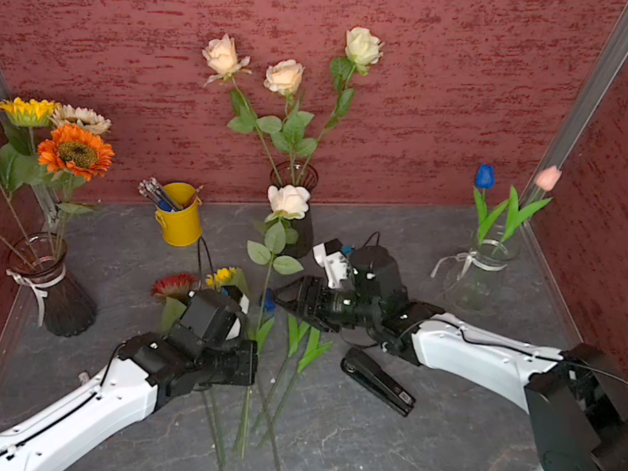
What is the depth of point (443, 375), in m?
0.958
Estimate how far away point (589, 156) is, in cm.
104.4
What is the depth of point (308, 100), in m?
1.037
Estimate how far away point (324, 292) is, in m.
0.790
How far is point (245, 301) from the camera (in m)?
0.784
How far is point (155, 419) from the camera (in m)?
0.896
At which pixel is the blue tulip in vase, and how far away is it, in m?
(484, 174), 0.882 m
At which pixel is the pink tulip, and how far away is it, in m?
(519, 212), 0.920 m
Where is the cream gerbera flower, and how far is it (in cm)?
(66, 114), 79.8 cm
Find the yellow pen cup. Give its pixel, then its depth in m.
(182, 227), 1.108 m
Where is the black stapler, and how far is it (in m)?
(356, 363), 0.919 m
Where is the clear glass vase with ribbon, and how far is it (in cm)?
(480, 270), 96.4 cm
